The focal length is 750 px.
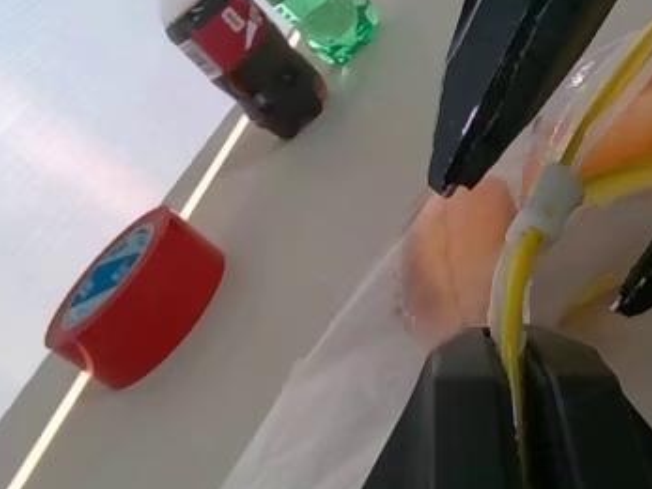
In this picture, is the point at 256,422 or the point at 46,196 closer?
the point at 256,422

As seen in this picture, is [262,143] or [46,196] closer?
[262,143]

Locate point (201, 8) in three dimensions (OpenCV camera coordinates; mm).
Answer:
(-75, -146, 485)

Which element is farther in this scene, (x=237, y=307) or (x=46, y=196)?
(x=46, y=196)

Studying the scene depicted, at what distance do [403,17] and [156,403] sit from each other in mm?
318

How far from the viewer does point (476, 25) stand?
9.0 centimetres

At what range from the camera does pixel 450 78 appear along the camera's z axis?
9.4cm

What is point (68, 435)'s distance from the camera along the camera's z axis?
1.474ft

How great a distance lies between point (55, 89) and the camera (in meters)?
0.77

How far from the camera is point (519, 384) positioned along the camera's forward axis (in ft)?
0.27

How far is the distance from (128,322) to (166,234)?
5.5 centimetres

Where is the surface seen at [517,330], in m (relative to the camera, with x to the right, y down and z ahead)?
(0.023, 0.010, 0.088)

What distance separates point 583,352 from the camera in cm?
7.9

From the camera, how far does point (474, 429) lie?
6.8cm

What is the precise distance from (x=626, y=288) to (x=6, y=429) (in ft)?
1.69

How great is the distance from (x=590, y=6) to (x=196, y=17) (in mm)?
428

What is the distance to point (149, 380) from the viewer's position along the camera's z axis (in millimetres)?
422

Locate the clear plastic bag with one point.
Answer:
(303,473)
